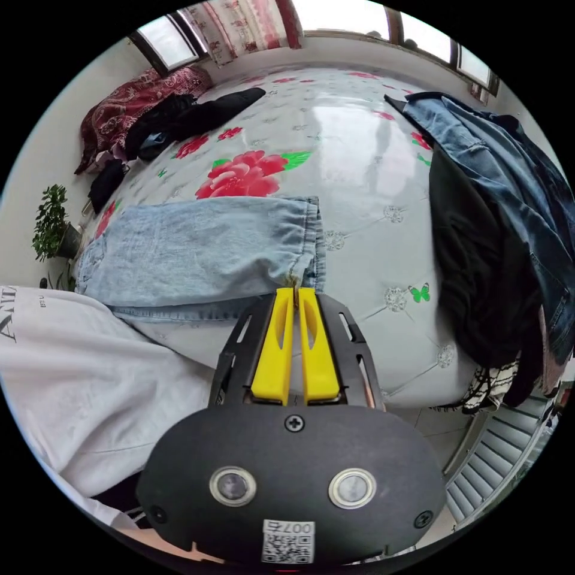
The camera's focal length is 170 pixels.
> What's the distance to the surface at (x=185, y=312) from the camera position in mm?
Around 295mm.
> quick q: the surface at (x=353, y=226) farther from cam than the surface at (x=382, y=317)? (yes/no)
Yes.
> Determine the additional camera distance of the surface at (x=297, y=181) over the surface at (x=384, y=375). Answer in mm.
Around 90mm.
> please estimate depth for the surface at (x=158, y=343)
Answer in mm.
Around 323mm.
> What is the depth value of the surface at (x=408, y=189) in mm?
Around 278mm.
